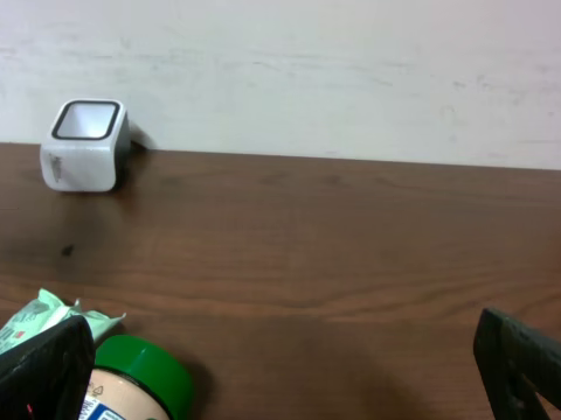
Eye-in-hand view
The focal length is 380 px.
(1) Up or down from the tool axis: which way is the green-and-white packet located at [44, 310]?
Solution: down
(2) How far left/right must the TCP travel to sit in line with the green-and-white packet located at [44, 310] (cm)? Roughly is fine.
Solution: left by 17 cm
